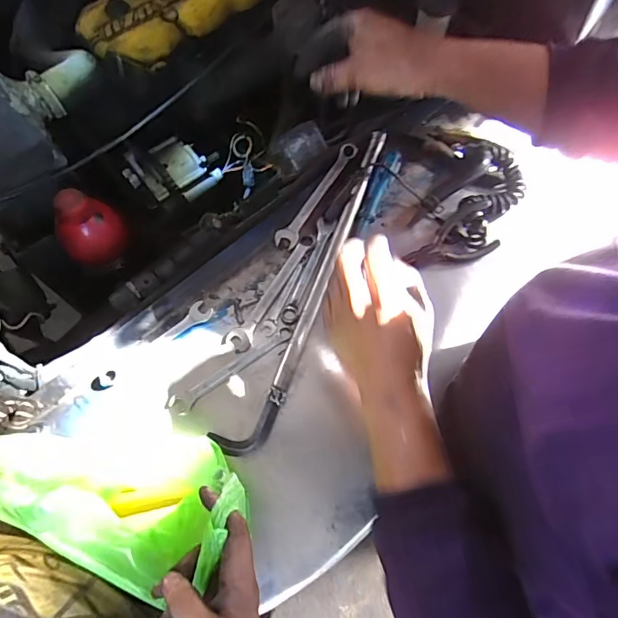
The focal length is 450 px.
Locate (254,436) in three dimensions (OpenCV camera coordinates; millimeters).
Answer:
(-58, 134, 474)

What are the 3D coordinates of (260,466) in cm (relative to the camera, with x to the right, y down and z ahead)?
(-5.1, 16.5, 47.5)

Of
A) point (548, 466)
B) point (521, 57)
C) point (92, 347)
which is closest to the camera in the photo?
point (548, 466)

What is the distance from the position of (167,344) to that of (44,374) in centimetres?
14.3

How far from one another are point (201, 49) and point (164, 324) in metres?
0.56

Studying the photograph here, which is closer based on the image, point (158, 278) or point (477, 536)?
point (477, 536)

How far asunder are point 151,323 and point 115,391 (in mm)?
86

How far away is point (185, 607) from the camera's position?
12.34 inches

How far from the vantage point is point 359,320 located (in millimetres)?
383

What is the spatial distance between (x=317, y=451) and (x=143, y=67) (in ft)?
2.28

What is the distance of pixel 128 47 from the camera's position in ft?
2.47

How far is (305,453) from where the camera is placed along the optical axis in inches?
19.28

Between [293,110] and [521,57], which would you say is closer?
[521,57]

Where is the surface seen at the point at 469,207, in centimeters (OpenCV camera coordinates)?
(19.4, -12.2, 54.3)

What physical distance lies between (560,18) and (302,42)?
40.2 centimetres

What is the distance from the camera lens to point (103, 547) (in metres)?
0.38

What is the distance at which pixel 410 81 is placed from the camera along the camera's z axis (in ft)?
1.42

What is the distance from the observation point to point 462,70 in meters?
0.41

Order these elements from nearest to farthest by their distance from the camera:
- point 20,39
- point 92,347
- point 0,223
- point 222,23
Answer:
point 92,347, point 0,223, point 20,39, point 222,23

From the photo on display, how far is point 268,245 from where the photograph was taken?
564mm

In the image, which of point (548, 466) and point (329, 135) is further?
point (329, 135)

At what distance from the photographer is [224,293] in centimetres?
54.6

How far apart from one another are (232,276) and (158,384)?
15.3cm
